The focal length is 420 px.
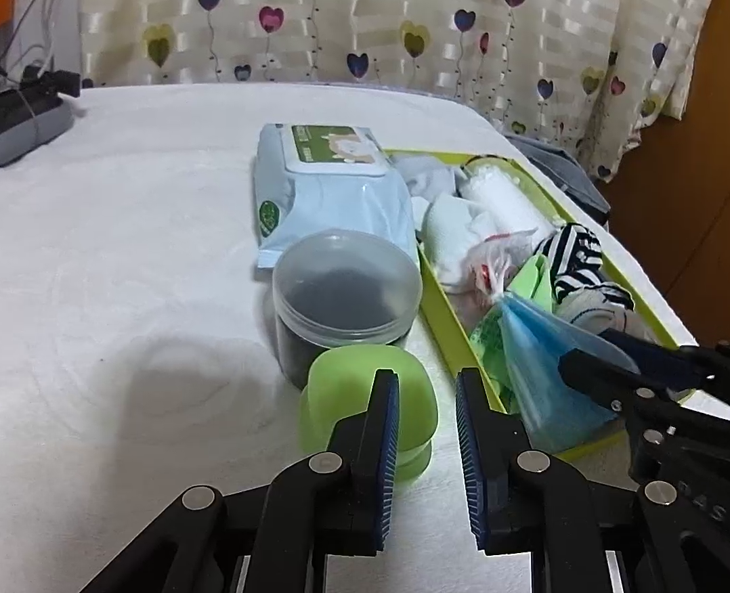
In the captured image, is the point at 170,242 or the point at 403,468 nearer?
the point at 403,468

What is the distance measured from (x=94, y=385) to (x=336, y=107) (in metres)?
0.422

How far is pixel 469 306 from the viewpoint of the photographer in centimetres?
24.7

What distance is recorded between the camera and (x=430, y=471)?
18.8 cm

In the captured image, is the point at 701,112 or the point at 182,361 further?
the point at 701,112

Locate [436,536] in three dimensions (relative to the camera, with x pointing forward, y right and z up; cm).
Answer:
(16.5, 2.9, -10.9)

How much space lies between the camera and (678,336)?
278 millimetres

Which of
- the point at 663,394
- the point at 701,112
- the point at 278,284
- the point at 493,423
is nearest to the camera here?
the point at 493,423

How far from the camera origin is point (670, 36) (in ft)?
2.058

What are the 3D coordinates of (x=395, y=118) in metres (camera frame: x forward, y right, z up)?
(0.486, 0.033, 0.221)

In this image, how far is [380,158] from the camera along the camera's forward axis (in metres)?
0.259

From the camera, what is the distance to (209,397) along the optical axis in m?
0.200

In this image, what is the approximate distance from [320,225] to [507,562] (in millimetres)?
197

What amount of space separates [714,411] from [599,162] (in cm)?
90.4

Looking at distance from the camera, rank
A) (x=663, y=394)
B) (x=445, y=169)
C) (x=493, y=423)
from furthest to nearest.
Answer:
(x=445, y=169) → (x=663, y=394) → (x=493, y=423)

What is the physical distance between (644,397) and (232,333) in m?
0.207

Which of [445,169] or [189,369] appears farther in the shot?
[445,169]

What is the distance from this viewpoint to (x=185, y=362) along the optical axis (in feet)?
0.695

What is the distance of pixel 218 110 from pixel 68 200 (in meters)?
0.215

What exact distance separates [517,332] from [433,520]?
10.0 cm

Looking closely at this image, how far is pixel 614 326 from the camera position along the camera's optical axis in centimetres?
19.7

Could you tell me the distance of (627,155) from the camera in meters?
0.926

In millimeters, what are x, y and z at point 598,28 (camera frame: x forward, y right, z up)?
(699, 518, 619)
